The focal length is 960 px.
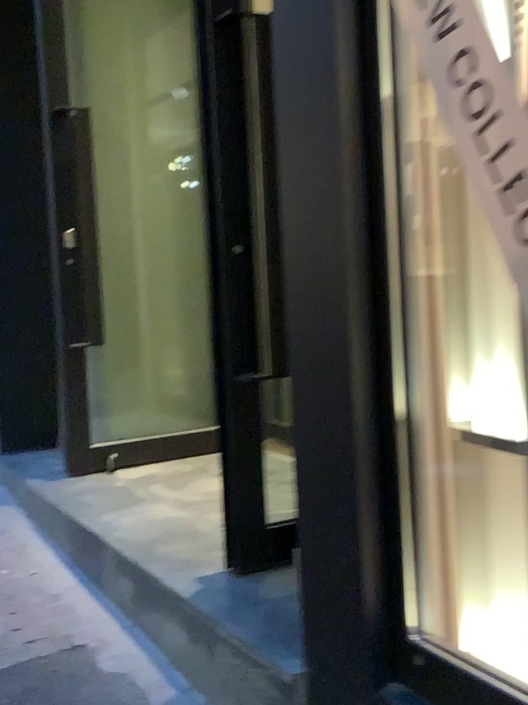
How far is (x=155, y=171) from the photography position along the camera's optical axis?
4303mm

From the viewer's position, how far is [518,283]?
1497 millimetres

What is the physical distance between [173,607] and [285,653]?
59 centimetres

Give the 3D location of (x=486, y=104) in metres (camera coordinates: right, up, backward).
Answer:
(0.37, 0.41, -1.57)

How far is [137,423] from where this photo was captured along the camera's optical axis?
4.39 m

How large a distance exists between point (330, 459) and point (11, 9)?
338cm

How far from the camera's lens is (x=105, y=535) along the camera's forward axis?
10.3 ft

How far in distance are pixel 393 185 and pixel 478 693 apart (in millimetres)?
907

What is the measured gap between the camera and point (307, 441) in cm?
192

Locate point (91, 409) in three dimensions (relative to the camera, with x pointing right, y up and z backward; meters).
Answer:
(-0.77, -0.26, -4.34)

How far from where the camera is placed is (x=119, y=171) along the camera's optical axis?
4.27 meters

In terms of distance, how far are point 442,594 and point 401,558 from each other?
0.11m

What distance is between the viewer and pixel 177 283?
14.2 ft

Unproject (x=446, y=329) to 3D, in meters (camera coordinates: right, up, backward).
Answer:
(0.35, 0.04, -1.82)

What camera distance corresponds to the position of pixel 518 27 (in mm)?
2323

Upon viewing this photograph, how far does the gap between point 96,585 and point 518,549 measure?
135 centimetres

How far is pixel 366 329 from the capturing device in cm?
188
